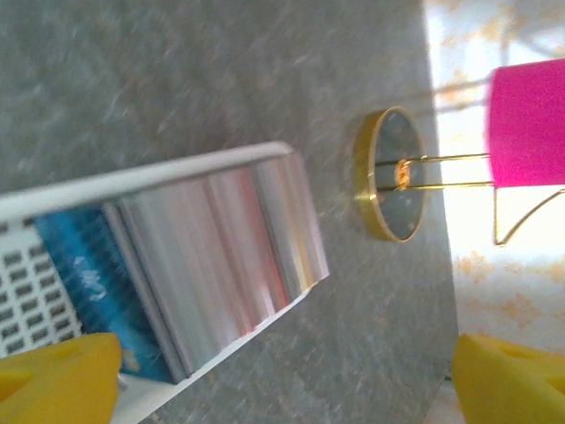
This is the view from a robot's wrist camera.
**What's the distance from my viewpoint to the white slotted tray at (150, 182), in cm?**
17.1 cm

**Tell me the distance from the viewpoint to the surface at (212, 381). (in cm)**
24.7 cm

**Say the depth of the surface at (398, 408). (in cm)**
46.5 cm

**How far into the scene is the surface at (82, 203), counting from the camera, in cm?**
14.9 cm

**The surface at (525, 343) or the surface at (48, 102), farther from camera?**
the surface at (525, 343)

**depth from camera for the surface at (447, 281)
(in cm)**
61.1 cm

**Length of the straight line joining the surface at (119, 135) and the white slotted tray at (150, 182), in cm?**
5.0 cm

